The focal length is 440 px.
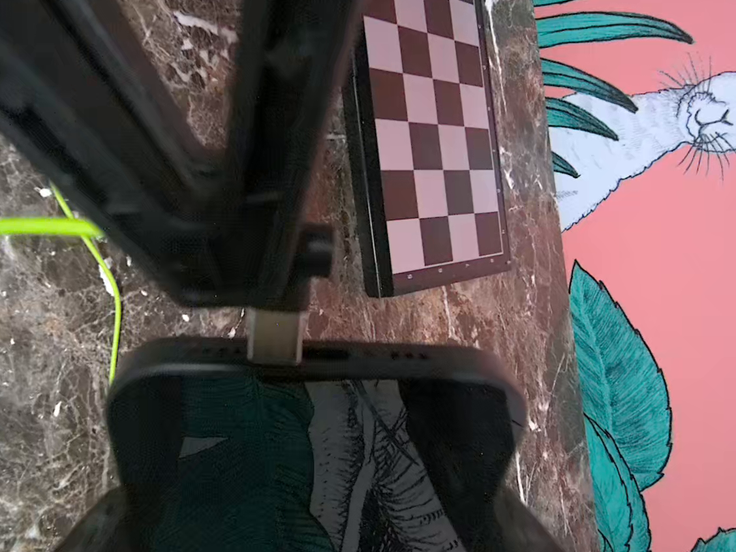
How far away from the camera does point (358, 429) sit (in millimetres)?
72

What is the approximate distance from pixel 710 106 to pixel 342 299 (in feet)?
1.29

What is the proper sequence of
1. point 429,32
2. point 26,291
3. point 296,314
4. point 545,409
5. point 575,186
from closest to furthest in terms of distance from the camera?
1. point 296,314
2. point 26,291
3. point 429,32
4. point 545,409
5. point 575,186

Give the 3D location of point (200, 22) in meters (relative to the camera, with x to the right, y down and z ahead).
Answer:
(-0.097, -0.136, 0.236)

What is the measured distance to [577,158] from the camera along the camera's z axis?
52.9cm

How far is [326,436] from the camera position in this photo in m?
0.07

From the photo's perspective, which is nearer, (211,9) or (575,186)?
(211,9)

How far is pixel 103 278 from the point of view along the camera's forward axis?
19.9cm

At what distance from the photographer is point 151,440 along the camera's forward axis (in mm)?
67

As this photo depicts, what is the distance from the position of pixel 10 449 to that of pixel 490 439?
8.08 inches

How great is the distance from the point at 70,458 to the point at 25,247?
3.68 inches

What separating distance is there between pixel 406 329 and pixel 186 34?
0.785 feet

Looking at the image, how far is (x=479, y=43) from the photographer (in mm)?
372

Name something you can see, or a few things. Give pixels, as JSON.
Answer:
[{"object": "black phone", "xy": [310, 452]}, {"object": "oval port", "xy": [328, 355]}]

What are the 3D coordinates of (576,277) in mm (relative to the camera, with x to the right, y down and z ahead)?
(235, 1, 552)

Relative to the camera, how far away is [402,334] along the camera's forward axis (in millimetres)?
343

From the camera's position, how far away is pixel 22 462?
0.17m
